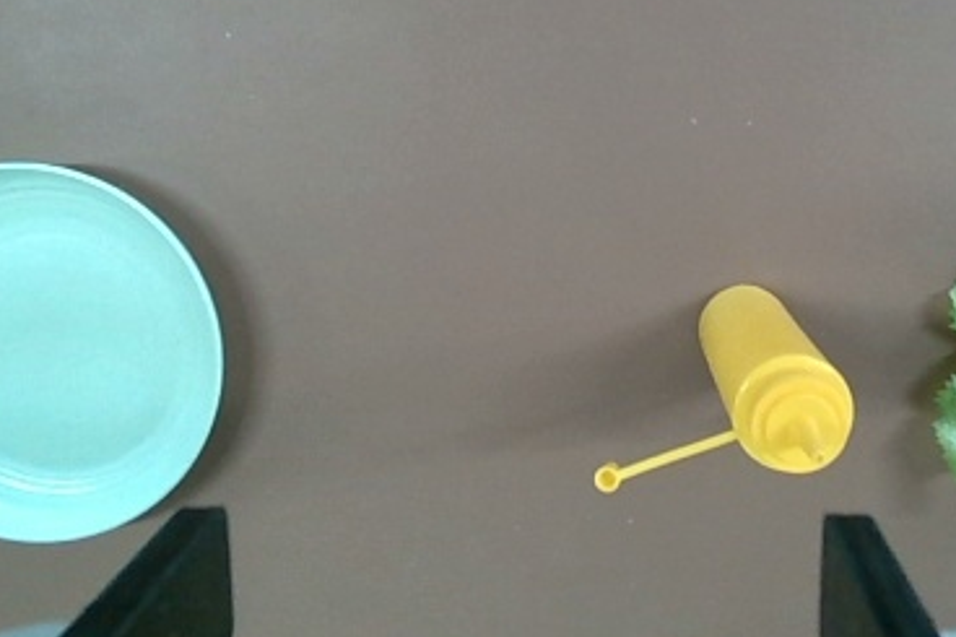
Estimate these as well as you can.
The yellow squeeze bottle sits 15.3 in from the camera.
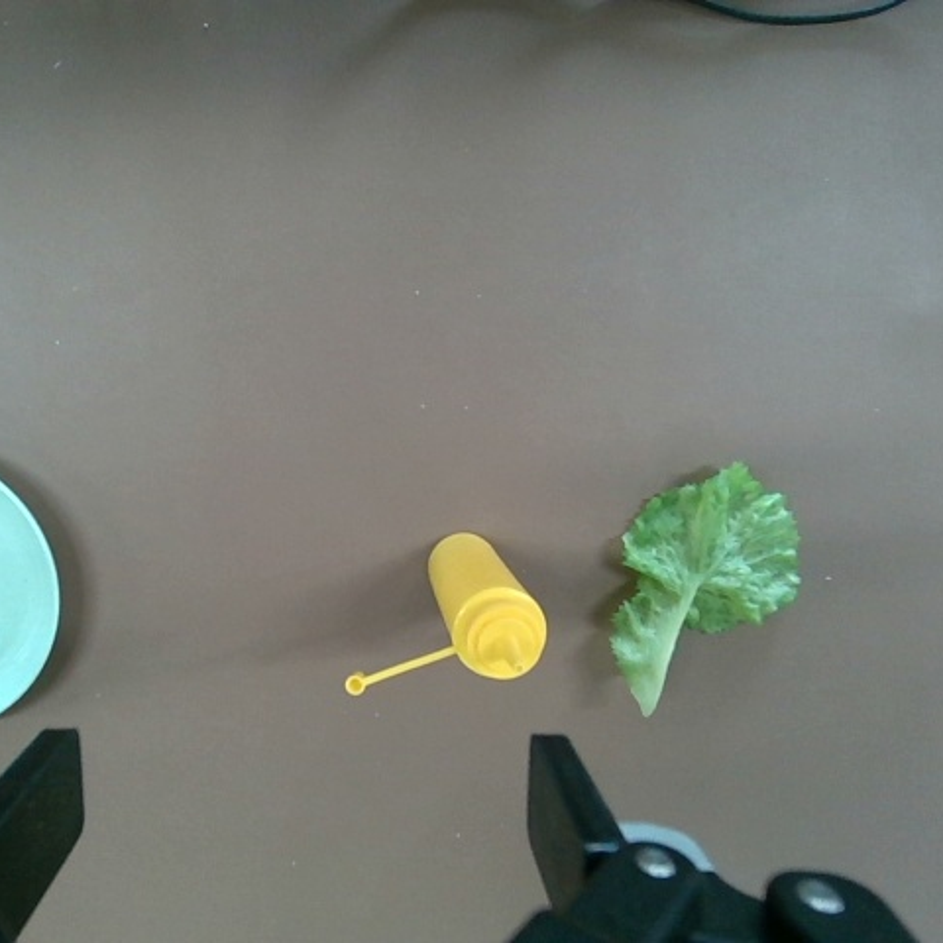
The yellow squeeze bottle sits 14.9 in from the camera.
